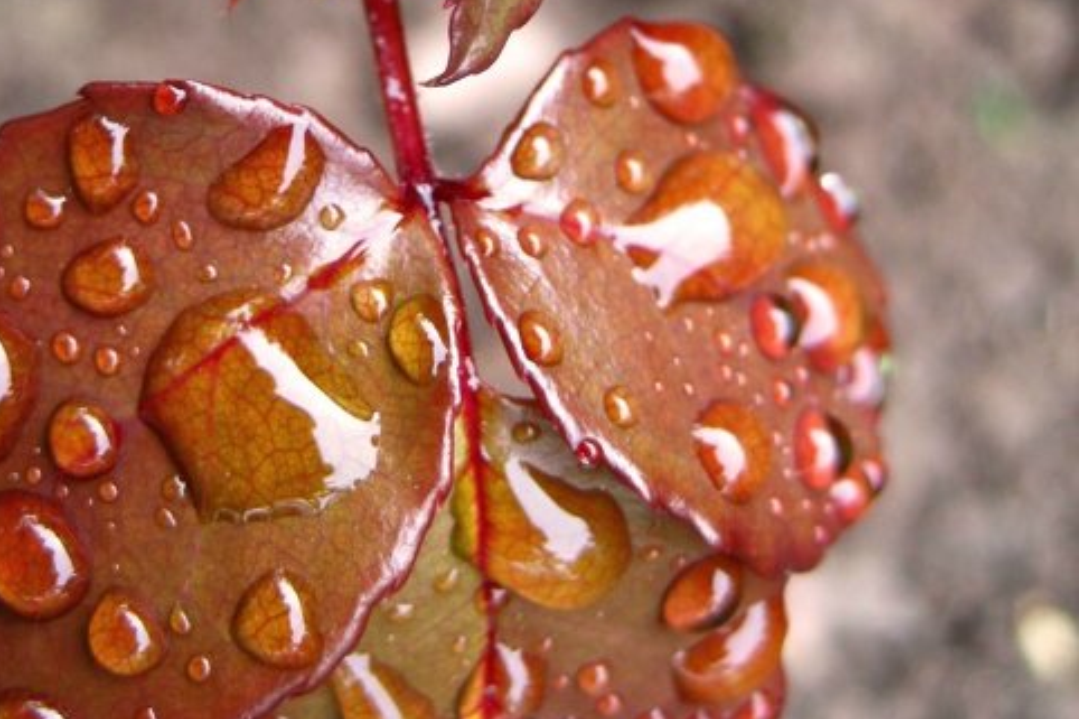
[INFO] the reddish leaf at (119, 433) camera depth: 4.9 in
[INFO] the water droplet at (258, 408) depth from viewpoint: 4.9 in
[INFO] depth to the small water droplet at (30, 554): 4.9 in
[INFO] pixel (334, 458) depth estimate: 5.0 in
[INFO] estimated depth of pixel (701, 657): 5.6 in
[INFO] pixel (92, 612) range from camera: 4.9 in
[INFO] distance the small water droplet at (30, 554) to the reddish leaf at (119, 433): 0.3 in
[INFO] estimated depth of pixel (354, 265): 5.0 in
